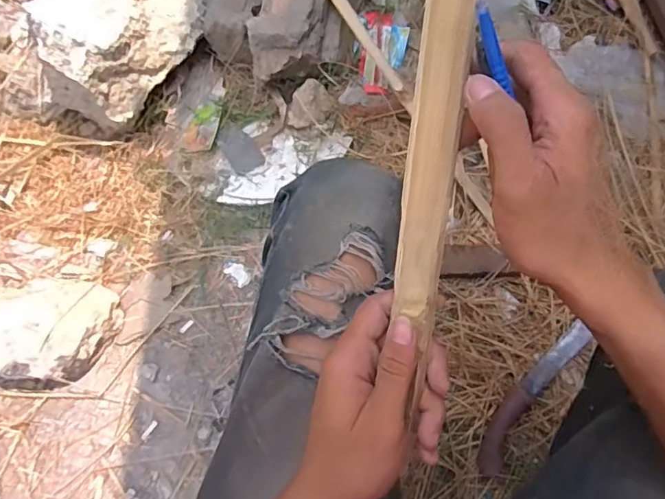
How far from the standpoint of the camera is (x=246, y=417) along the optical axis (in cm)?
42.0

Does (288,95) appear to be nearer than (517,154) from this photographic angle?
No

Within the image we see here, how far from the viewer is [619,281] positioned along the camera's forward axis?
0.249m

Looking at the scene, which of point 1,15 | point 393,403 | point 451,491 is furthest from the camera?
point 1,15

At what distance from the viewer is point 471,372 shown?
0.806 m

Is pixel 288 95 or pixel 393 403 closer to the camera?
pixel 393 403

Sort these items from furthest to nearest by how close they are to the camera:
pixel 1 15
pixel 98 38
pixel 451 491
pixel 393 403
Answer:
pixel 1 15
pixel 98 38
pixel 451 491
pixel 393 403

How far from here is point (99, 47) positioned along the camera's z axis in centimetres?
88.0

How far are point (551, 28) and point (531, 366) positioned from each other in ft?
2.203

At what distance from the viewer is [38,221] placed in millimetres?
1038

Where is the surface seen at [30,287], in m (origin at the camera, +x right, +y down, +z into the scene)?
(-0.482, 0.059, 0.933)

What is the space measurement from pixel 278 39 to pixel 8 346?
64.4 cm

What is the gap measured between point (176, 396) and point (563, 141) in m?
0.807

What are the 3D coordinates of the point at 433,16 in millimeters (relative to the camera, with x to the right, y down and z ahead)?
(58, -132, 284)

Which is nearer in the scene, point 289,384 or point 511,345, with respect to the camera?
point 289,384

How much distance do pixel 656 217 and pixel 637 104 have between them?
0.226m

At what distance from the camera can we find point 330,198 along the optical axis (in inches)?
16.34

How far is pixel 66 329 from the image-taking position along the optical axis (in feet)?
2.903

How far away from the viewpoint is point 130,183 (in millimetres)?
1033

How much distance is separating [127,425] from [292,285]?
622 mm

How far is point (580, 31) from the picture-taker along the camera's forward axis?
0.971 meters

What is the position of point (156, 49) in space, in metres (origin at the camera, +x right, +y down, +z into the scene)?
(-0.299, -0.352, 0.945)

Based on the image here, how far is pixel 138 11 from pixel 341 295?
78.0 cm
